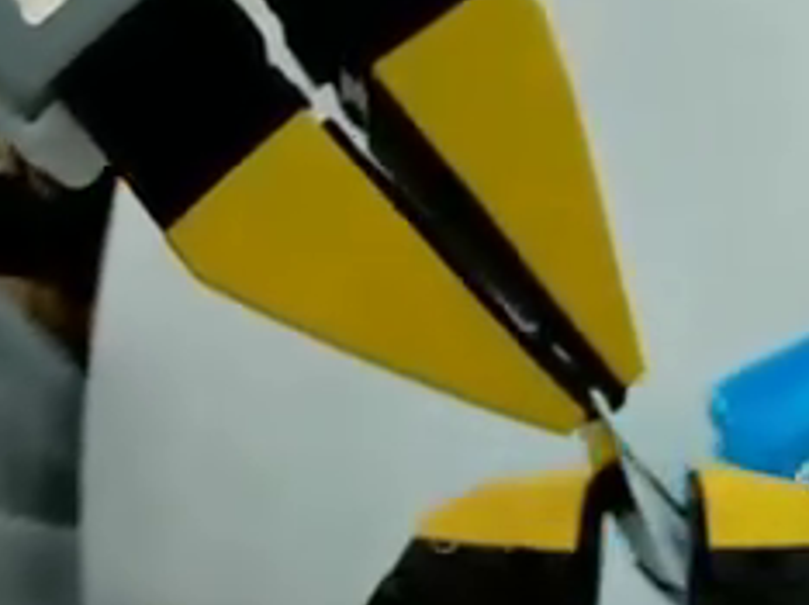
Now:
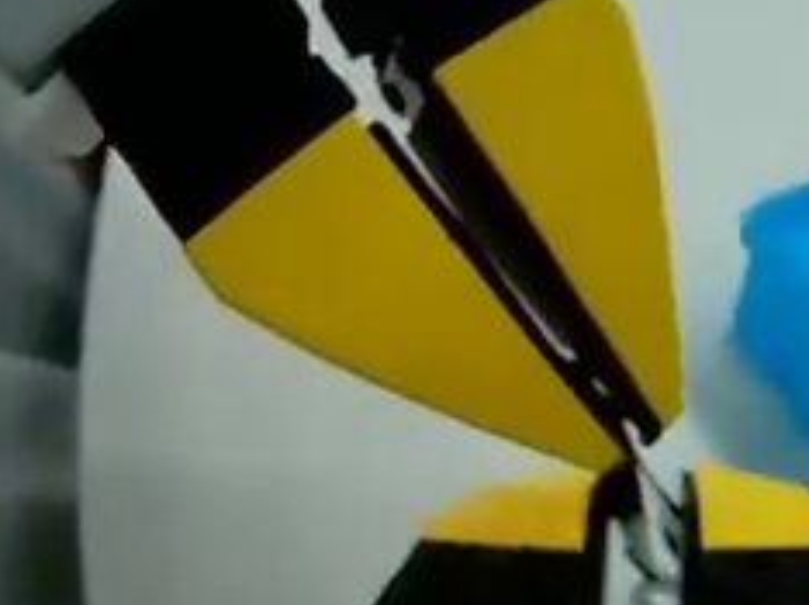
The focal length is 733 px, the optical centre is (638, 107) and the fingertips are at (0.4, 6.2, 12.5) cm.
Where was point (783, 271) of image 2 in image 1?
[758, 433]
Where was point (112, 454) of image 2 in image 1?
[115, 590]
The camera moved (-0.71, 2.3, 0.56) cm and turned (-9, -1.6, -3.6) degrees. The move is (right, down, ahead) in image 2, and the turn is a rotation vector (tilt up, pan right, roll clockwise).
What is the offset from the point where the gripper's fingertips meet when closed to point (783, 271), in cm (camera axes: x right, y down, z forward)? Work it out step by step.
Match in image 1: (758, 433)
Lens distortion: too large to triangulate
Depth ≈ 21.4 cm
Right of the camera ≈ 4.4 cm
Down from the camera ≈ 4.9 cm
From the fingertips = (right, down, depth) − fingertips = (4.4, 4.9, 21.4) − (0.4, 6.2, 12.5) = (4.0, -1.3, 8.9) cm
Is that point where the fingertips would close? no
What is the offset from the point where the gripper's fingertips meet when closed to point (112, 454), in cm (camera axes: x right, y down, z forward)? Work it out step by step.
Match in image 1: (115, 590)
Lens distortion: too large to triangulate
Depth ≈ 17.5 cm
Right of the camera ≈ -17.3 cm
Down from the camera ≈ 11.4 cm
From the fingertips = (right, down, depth) − fingertips = (-17.3, 11.4, 17.5) − (0.4, 6.2, 12.5) = (-17.7, 5.2, 5.0) cm
Is that point where the fingertips would close? no
